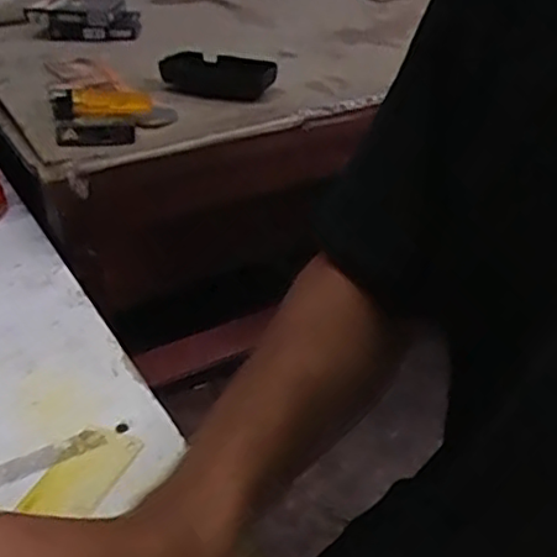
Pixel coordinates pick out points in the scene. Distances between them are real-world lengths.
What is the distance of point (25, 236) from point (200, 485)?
0.435 m

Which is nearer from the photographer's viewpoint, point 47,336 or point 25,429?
point 25,429

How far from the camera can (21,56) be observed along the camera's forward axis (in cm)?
82.3

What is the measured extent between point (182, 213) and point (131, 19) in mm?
300

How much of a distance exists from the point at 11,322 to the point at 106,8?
1.507 feet

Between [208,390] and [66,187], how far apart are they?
1.027 meters

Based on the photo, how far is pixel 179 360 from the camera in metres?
1.143

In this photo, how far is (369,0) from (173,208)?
19.31 inches

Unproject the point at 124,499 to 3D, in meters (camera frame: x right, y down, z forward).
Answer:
(-0.088, 0.126, 0.419)

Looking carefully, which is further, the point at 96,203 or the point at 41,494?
the point at 96,203

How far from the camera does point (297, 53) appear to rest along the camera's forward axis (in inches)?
32.91

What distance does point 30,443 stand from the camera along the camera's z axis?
1.486 ft

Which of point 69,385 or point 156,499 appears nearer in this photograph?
point 156,499

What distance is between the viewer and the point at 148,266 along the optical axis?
73.2 cm

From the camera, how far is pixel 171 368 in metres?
1.130

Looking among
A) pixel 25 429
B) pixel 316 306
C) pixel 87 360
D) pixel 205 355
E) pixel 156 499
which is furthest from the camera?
pixel 205 355

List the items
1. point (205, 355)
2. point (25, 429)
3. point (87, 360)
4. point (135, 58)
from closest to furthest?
point (25, 429)
point (87, 360)
point (135, 58)
point (205, 355)

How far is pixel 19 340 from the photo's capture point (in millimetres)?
538

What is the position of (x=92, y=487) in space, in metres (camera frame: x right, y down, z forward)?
(-0.107, 0.120, 0.422)

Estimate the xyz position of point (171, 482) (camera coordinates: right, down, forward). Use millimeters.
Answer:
(-47, 89, 319)

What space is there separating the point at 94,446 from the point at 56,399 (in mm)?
54

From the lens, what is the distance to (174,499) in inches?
11.97

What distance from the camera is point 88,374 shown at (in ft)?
1.670
